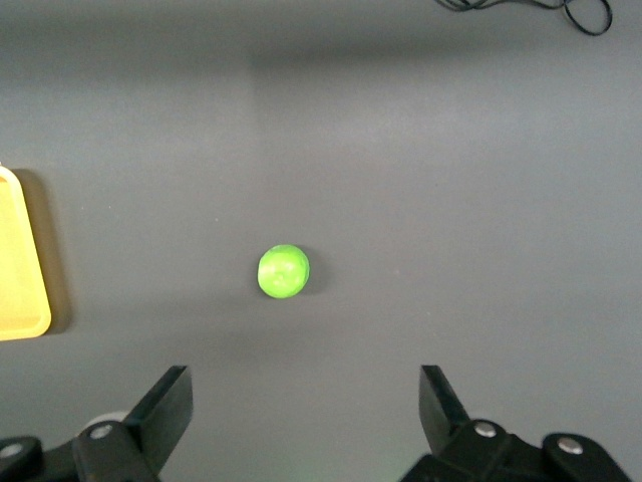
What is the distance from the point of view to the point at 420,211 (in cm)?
59.9

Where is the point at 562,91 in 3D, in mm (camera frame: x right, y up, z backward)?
(352, 222, -567)

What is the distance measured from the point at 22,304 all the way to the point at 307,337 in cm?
46.4

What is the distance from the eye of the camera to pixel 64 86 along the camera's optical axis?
56.4 cm

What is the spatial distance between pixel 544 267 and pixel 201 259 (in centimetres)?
54.6

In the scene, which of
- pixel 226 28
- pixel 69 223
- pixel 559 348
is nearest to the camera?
pixel 226 28

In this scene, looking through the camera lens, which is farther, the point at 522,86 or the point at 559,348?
the point at 559,348

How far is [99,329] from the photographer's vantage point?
2.077 ft

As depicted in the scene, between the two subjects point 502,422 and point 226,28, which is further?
point 502,422

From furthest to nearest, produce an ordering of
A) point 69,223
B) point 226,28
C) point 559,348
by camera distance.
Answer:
point 559,348 → point 69,223 → point 226,28

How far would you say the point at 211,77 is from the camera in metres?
0.562

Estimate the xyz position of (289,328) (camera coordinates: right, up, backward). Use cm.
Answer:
(-5.6, -14.1, -63.3)

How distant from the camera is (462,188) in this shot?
593 mm

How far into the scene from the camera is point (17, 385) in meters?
0.651

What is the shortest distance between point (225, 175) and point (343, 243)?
209mm

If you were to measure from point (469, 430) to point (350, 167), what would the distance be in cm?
50.8

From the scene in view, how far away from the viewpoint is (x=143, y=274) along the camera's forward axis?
2.021 ft

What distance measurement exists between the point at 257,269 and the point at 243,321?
3.59 inches

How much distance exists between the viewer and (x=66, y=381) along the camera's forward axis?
0.651m

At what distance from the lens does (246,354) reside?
0.642 meters

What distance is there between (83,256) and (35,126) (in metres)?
0.206

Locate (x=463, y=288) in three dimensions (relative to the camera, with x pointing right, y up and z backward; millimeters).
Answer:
(225, -74, -622)

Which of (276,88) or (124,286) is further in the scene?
(124,286)
